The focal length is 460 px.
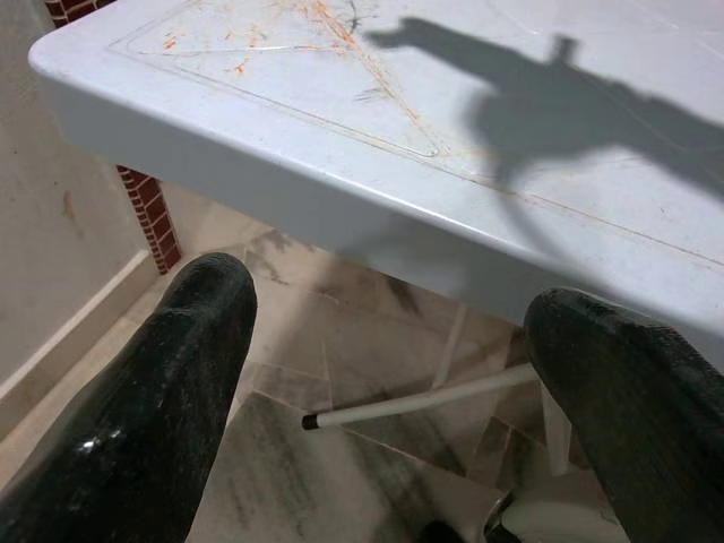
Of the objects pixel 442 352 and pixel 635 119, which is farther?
pixel 442 352

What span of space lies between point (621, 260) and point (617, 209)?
28 millimetres

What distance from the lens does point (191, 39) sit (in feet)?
0.753

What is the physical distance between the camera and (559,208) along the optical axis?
18.0 cm

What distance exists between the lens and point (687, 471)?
0.060 m

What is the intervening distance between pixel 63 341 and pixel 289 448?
445mm

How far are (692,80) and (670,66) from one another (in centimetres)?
1.7

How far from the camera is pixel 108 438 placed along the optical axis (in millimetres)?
54

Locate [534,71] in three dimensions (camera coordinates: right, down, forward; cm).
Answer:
(9.4, -10.9, 24.5)

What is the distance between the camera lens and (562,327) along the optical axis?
0.298 ft

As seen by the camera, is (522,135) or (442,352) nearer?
(522,135)

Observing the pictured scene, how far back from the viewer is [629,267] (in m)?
0.164

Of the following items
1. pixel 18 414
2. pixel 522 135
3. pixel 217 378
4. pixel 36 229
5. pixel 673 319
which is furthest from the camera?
pixel 18 414

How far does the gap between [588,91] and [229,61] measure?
186 mm

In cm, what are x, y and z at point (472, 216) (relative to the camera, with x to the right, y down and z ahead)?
(4.2, -2.1, 17.3)

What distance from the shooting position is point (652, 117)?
0.229 meters

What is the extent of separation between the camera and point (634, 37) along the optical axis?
28.8cm

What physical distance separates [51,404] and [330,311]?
1.741 ft

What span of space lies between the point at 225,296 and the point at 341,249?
0.118 meters

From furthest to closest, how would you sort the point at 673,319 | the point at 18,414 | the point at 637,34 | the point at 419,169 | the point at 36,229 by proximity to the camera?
the point at 18,414, the point at 36,229, the point at 637,34, the point at 419,169, the point at 673,319

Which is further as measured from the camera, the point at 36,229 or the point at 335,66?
the point at 36,229

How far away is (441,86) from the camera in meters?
0.227

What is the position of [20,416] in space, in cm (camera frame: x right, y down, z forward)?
(-58.7, 24.8, 78.7)
